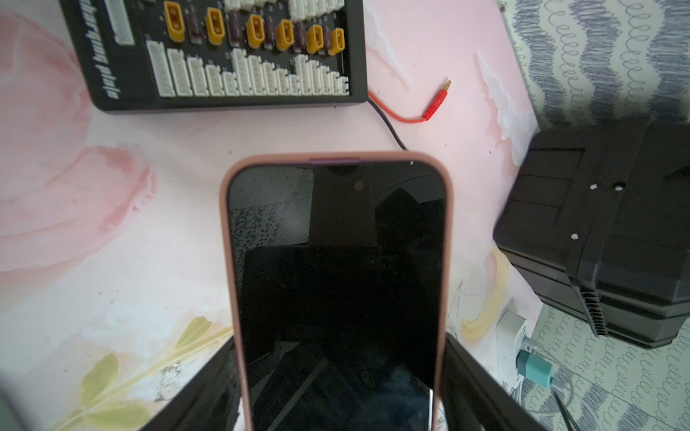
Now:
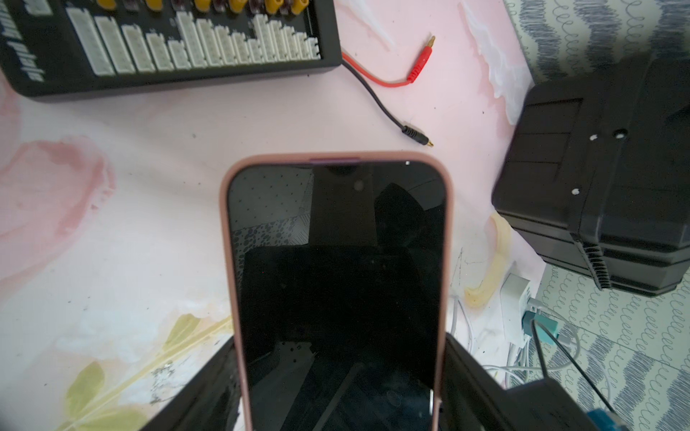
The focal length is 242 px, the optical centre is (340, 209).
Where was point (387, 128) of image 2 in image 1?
hidden
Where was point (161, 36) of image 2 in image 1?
[217, 67]
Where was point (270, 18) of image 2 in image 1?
[309, 58]
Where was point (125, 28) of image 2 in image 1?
[190, 59]
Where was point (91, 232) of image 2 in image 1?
[129, 230]
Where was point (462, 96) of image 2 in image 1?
[471, 136]
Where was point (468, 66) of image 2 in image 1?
[479, 109]
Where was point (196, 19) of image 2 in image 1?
[248, 55]
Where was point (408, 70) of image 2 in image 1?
[424, 109]
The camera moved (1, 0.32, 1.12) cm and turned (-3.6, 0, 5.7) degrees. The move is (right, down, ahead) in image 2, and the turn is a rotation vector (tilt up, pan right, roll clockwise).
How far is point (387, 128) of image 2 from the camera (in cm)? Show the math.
In image 1: hidden, so can't triangulate
Depth ≈ 21.1 cm
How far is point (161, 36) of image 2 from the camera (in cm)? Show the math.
In image 1: (217, 67)
Lens distortion: small, but non-square pixels can throw off triangulation
Depth ≈ 10.3 cm
